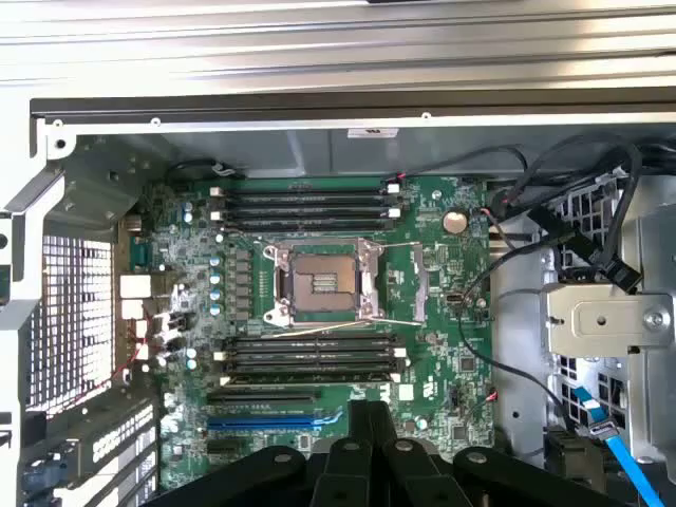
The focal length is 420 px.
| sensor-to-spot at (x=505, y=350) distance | 36 cm |
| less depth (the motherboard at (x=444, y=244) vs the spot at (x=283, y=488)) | the spot at (x=283, y=488) |
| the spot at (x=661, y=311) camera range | 27 cm |
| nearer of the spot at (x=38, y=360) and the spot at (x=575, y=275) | the spot at (x=38, y=360) |
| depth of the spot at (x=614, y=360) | 29 cm |
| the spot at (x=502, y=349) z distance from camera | 36 cm |
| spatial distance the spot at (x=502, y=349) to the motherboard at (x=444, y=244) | 11 cm |
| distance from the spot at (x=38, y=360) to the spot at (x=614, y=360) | 37 cm |
